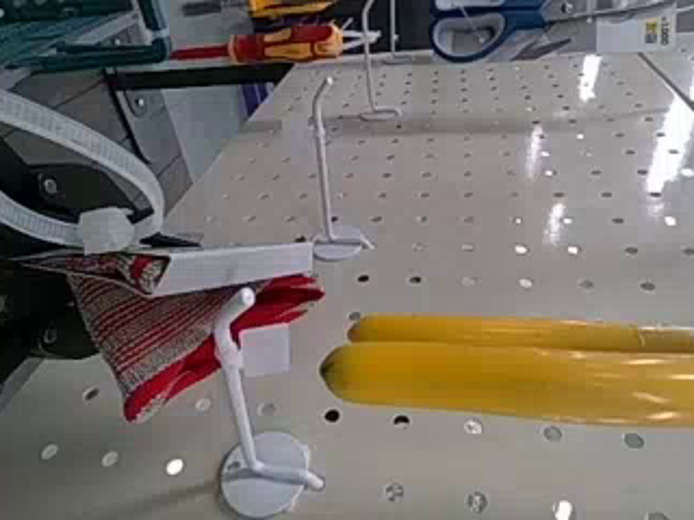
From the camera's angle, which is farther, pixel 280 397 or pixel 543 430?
pixel 280 397

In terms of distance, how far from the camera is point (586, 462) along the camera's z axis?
0.550 ft

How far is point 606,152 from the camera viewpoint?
33.8cm

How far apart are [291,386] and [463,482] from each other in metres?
0.082

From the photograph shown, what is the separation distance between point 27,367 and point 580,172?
604 mm

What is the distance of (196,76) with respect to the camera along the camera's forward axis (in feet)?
2.214

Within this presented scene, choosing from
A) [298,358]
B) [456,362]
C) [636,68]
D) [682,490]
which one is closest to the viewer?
[456,362]

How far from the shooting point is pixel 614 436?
0.569 feet

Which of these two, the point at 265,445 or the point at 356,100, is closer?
the point at 265,445

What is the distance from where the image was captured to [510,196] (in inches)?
12.26

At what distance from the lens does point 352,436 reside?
0.612 ft

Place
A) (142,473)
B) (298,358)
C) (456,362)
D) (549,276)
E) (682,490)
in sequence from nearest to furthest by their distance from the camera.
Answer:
1. (456,362)
2. (682,490)
3. (142,473)
4. (298,358)
5. (549,276)

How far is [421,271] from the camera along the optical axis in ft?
0.851

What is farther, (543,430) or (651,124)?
(651,124)

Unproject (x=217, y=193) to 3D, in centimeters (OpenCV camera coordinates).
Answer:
(-9.7, -5.0, 35.6)

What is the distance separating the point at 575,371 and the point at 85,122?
27.22 inches

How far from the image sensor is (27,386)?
22.7 cm

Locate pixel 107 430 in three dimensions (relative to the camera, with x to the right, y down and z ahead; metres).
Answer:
(-0.104, 0.074, 0.203)

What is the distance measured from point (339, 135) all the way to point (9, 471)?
0.326m

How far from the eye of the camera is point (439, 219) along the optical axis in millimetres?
297

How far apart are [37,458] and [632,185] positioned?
0.358 metres

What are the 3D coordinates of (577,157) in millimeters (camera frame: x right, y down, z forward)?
(168, -75, 338)

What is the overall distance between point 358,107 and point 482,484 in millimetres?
379
